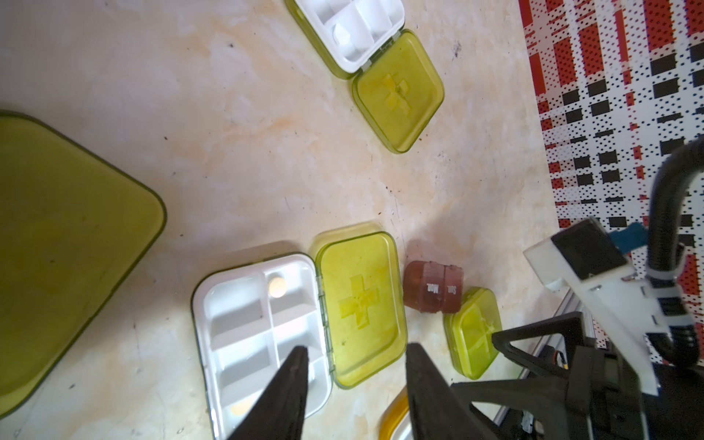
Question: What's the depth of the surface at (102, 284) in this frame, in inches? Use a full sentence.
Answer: The surface at (102, 284) is at a depth of 4.4 in.

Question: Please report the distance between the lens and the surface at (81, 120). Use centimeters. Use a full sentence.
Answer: The surface at (81, 120) is at a depth of 11.2 cm.

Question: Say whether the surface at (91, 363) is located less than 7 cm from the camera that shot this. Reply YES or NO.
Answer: NO

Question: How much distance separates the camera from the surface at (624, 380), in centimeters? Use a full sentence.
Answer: From the viewpoint of this photo, the surface at (624, 380) is 13.6 cm away.

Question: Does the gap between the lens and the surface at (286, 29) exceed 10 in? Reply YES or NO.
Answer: NO

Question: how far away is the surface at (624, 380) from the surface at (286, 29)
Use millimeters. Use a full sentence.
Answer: A string stretched from the surface at (286, 29) to the surface at (624, 380) would measure 285 mm.

